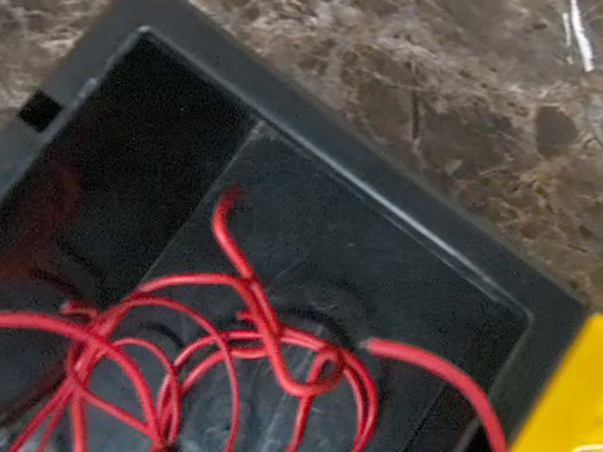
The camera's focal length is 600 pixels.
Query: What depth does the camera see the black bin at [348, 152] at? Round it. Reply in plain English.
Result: The camera sees the black bin at [348, 152] at a depth of 13 centimeters.
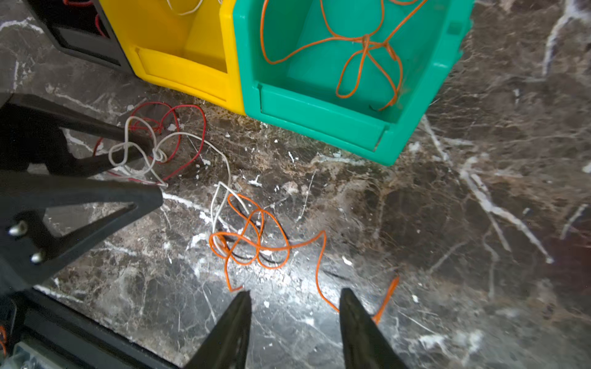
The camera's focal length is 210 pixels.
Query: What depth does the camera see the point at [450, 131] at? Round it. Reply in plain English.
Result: The camera sees the point at [450, 131] at a depth of 16 centimeters.
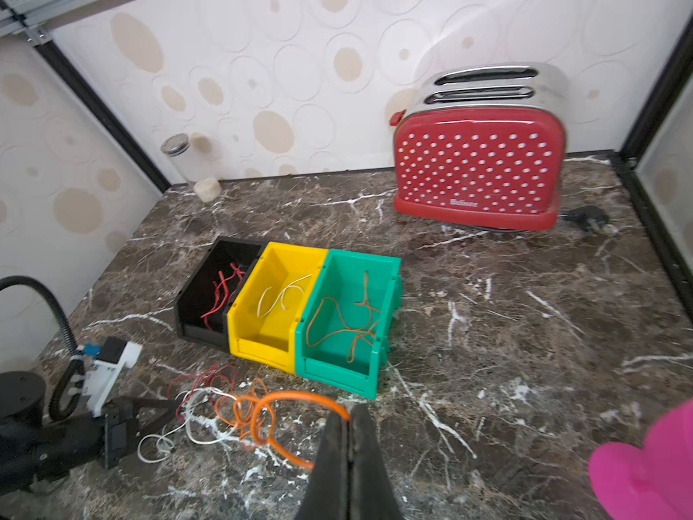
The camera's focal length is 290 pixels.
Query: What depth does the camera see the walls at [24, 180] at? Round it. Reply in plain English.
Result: The camera sees the walls at [24, 180] at a depth of 63 centimeters.
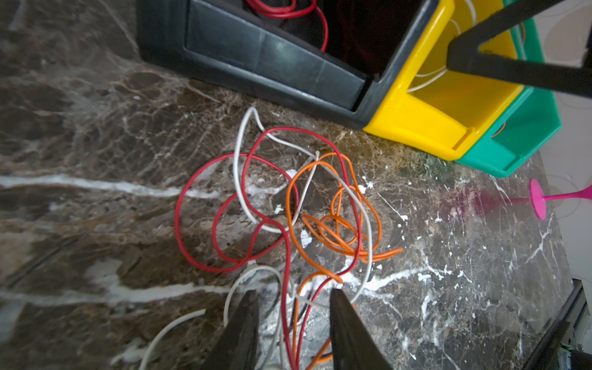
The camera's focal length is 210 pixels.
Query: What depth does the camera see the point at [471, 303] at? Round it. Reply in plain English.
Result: The camera sees the point at [471, 303] at a depth of 22 centimeters.
